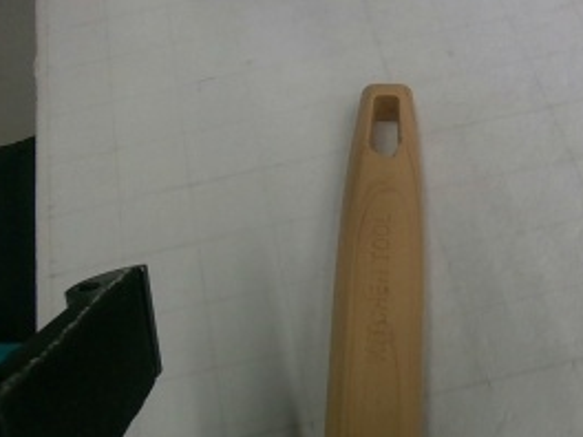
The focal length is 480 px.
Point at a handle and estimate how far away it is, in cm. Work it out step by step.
Pixel: (374, 305)
Edges: (333, 304), (424, 307)
Size in pixels = sqrt((424 - 333)**2 + (307 - 304)**2) = 91 px
Actual size ~ 2.2 cm
Depth = focal length * actual size / size in pixels = 480 * 2.2 / 91 = 11.6 cm
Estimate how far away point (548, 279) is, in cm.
13.6
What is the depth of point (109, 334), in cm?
8.0
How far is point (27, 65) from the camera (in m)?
0.937
